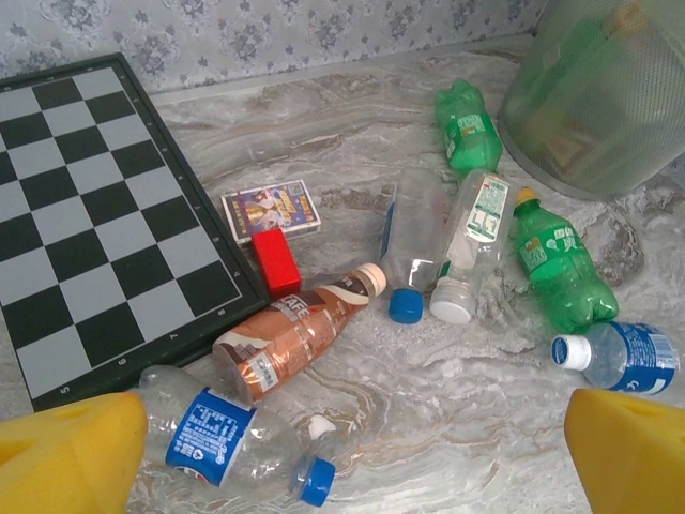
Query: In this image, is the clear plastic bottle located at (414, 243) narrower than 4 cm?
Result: No.
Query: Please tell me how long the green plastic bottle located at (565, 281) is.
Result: 15.0 cm.
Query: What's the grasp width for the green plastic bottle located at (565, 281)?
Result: 5.9 cm.
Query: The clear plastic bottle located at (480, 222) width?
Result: 5.1 cm.
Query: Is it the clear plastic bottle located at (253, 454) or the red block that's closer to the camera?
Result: The clear plastic bottle.
